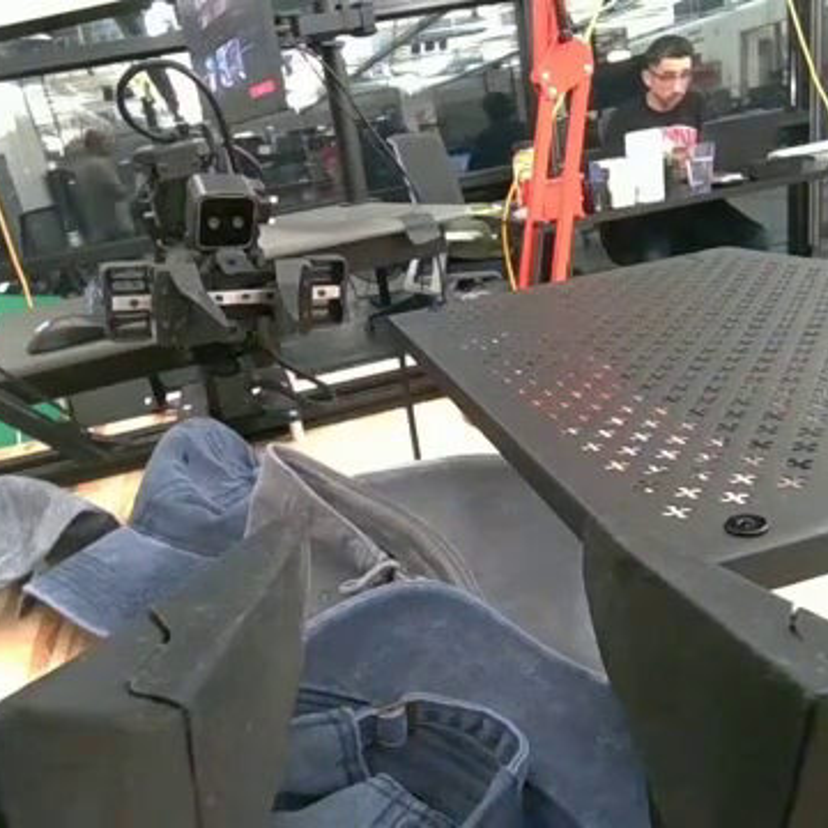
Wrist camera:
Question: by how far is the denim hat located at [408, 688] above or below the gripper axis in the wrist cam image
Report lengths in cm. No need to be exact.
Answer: down: 17 cm

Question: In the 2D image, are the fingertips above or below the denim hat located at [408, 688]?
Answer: above

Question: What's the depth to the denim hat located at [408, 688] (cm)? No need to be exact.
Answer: 32 cm

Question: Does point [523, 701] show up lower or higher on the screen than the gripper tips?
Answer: lower

